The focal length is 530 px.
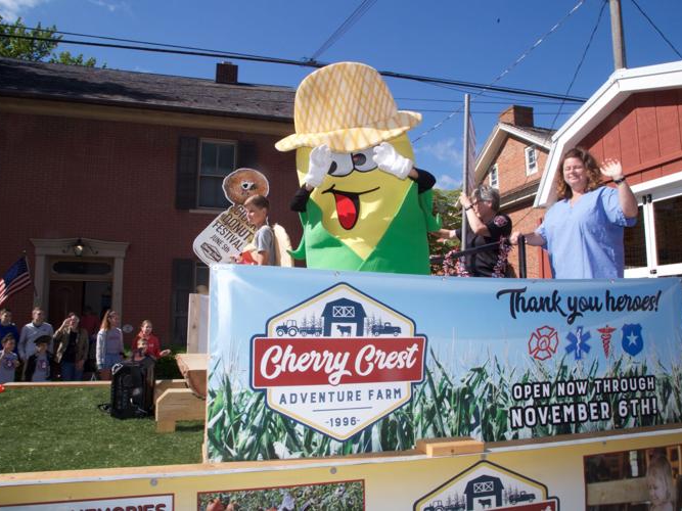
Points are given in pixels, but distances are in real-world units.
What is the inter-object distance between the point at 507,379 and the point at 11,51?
30.0 meters

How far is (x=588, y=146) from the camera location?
25.1ft

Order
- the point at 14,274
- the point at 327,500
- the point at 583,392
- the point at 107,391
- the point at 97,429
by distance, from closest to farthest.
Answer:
1. the point at 327,500
2. the point at 583,392
3. the point at 97,429
4. the point at 107,391
5. the point at 14,274

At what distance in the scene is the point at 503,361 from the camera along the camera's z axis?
2.40 m

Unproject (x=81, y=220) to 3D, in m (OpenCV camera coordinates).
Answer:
(-6.01, -0.82, 12.19)

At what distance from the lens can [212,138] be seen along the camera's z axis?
43.9ft

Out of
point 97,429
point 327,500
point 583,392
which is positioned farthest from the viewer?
point 97,429

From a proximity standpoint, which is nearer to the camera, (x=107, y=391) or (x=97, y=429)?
(x=97, y=429)

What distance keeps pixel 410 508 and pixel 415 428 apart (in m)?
0.31

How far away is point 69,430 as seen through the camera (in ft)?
13.5

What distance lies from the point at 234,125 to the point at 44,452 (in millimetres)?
11018

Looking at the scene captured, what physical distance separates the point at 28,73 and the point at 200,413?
13069 millimetres

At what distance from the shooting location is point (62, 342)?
9563 mm

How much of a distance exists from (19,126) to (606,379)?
13.4 meters

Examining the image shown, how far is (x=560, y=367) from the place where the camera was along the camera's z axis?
2515 millimetres

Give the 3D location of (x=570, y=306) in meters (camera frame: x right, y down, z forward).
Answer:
(1.11, 0.24, 2.57)

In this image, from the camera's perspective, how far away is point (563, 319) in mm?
2555

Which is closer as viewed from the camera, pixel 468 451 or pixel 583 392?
pixel 468 451

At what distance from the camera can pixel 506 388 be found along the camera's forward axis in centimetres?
240

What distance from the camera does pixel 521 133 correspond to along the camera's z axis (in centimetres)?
2144

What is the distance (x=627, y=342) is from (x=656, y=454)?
53cm

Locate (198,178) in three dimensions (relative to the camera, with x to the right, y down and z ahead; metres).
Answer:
(-3.54, -1.92, 13.15)

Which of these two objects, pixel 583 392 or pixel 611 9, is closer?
pixel 583 392
